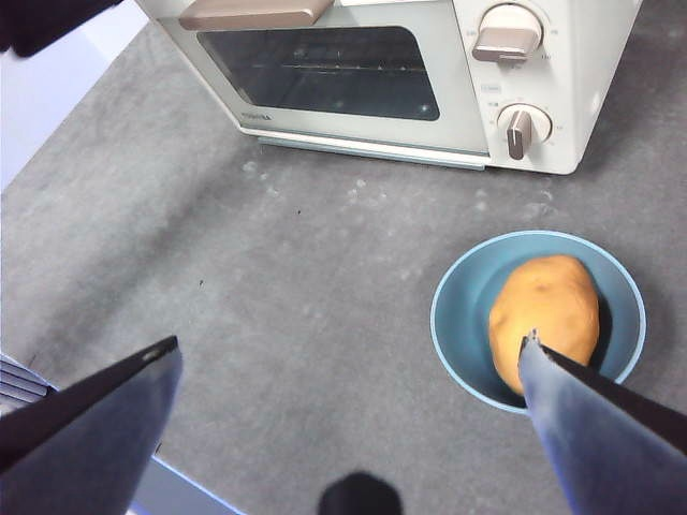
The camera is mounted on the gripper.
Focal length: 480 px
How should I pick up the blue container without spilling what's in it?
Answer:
Grip it gently by the rim and keep it level as you lift.
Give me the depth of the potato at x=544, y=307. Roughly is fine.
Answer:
29 cm.
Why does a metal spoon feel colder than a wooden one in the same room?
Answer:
Metal conducts heat away from your hand faster than wood does.
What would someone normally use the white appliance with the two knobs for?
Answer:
Toasting or baking food
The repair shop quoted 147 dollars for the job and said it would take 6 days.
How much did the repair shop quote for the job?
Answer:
The repair shop quoted 147 dollars.
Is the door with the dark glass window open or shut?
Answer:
Shut
